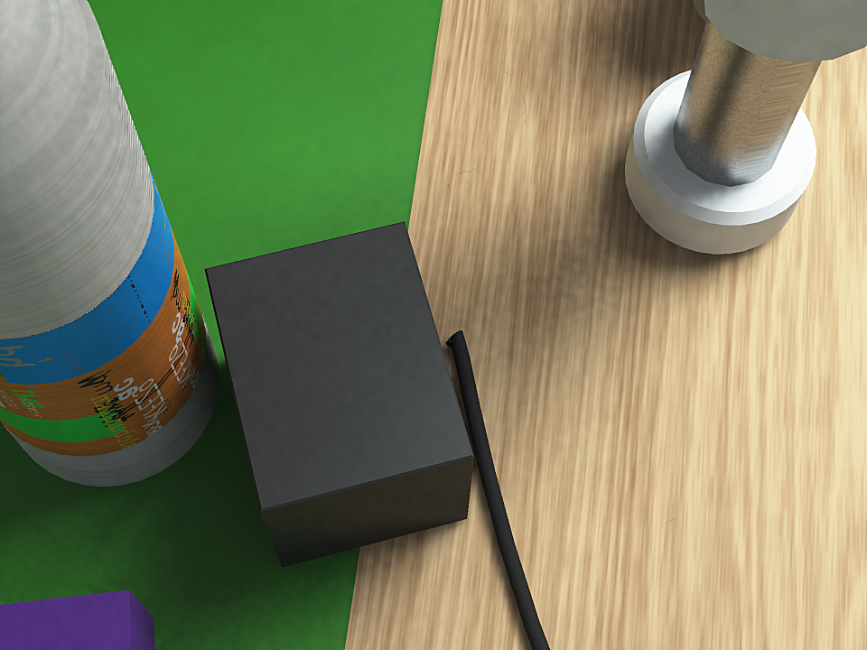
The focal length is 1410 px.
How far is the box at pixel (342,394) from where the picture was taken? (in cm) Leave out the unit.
49.5
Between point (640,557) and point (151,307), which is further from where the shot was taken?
point (640,557)
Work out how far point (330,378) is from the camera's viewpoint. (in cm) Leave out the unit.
49.7
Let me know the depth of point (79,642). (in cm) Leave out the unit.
49.3
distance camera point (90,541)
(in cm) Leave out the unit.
55.8
